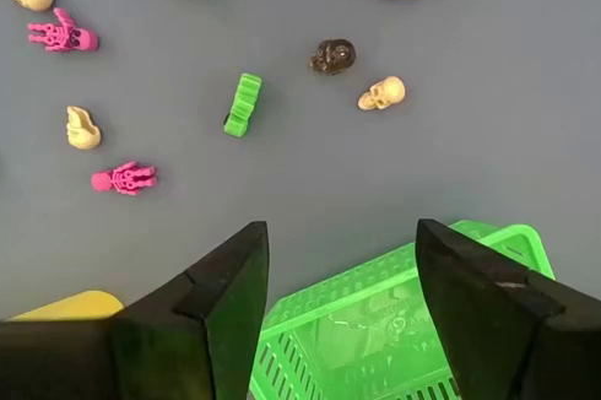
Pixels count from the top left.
Q1. If the tiny pink skeleton located at (129, 178) were pushed directly toward the centre of the photo, which way would it move in the image, right or left?
A1. right

Q2. If the camera pans steadily, which direction, left or right, keeps the tiny pink skeleton located at (129, 178) in view the longest?
A2. left

